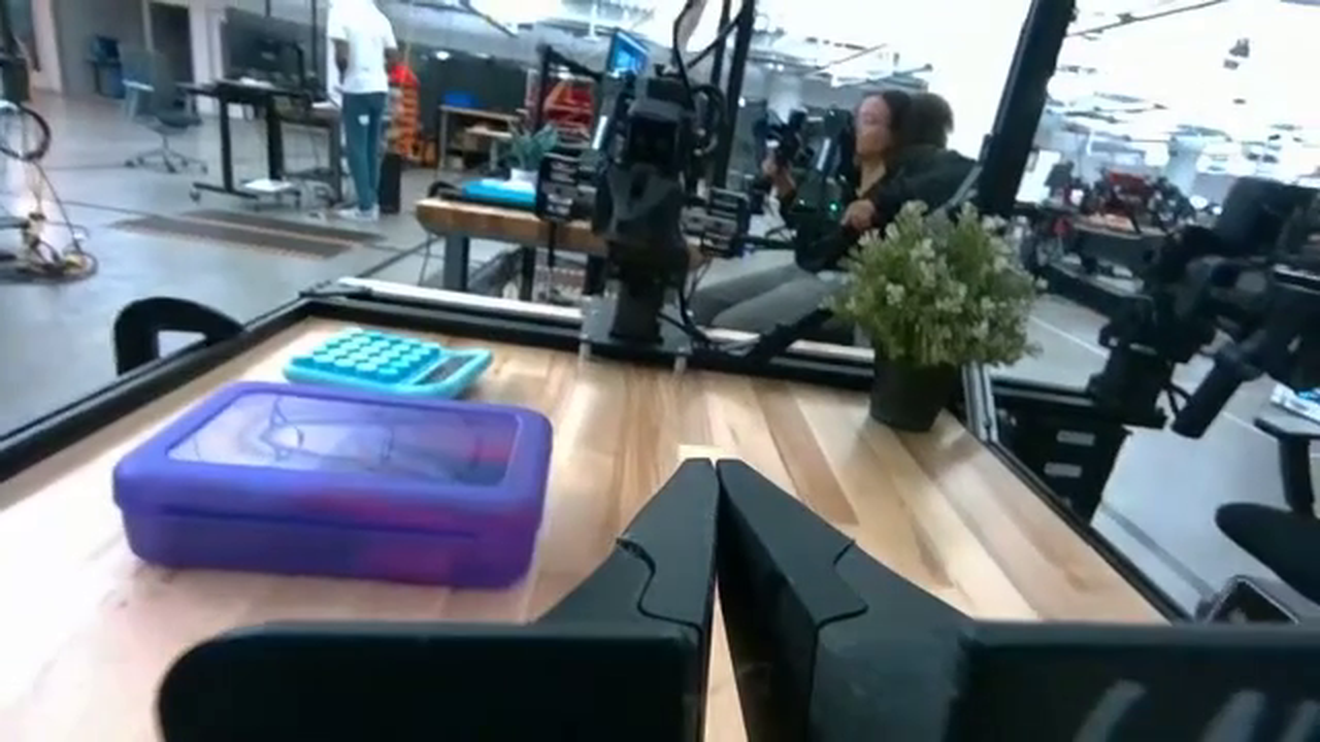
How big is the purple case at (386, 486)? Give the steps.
Real span ≈ 21.5 cm
Edges: (116, 467), (542, 497)
Apparent span = sqrt((542 - 116)^2 + (497 - 467)^2) = 427 px
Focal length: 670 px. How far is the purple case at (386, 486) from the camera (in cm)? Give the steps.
Distance from the camera = focal length * real span / apparent span = 670 * 21.5 / 427 = 33.7 cm
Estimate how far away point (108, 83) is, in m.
5.239
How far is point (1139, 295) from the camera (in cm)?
79.3
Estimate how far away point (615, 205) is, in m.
0.609
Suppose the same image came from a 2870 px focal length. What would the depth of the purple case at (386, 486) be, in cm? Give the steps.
Distance from the camera = focal length * real span / apparent span = 2870 * 21.5 / 427 = 144.5 cm
